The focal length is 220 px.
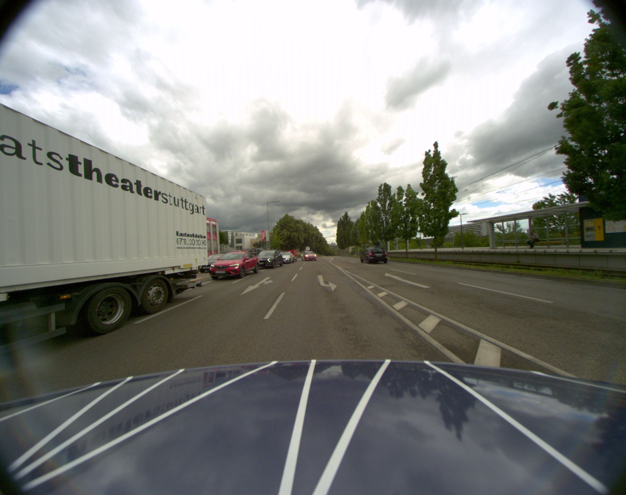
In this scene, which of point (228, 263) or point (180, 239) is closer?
point (180, 239)

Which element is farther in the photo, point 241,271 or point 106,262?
point 241,271

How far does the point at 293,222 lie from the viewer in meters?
56.4

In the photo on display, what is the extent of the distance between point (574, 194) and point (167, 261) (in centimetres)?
1384

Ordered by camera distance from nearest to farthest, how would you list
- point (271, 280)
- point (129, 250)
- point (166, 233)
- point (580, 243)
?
1. point (129, 250)
2. point (166, 233)
3. point (271, 280)
4. point (580, 243)

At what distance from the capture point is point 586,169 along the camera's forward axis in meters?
7.36

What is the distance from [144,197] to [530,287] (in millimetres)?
12493

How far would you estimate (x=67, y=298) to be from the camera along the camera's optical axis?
4121 mm

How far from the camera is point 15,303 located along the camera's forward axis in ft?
10.3

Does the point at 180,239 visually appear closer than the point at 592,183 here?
Yes

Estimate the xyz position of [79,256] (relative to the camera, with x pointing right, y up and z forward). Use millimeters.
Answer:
(-4217, -120, 3950)

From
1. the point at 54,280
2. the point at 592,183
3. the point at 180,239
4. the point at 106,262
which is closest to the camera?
the point at 54,280

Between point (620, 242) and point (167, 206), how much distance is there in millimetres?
22377

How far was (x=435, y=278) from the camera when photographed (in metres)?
11.0

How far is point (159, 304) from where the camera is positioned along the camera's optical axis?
19.3 feet

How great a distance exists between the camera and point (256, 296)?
26.6ft

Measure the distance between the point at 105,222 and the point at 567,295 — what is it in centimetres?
1216

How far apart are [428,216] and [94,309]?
19.0 metres

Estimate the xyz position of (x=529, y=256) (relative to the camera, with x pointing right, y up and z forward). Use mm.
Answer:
(15581, -460, 15918)

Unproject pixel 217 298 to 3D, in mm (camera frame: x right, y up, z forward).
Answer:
(-3530, -1781, 8054)

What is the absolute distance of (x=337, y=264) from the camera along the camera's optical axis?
900 inches

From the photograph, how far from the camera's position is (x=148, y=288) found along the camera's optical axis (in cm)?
561

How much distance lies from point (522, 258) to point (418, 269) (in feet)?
27.2
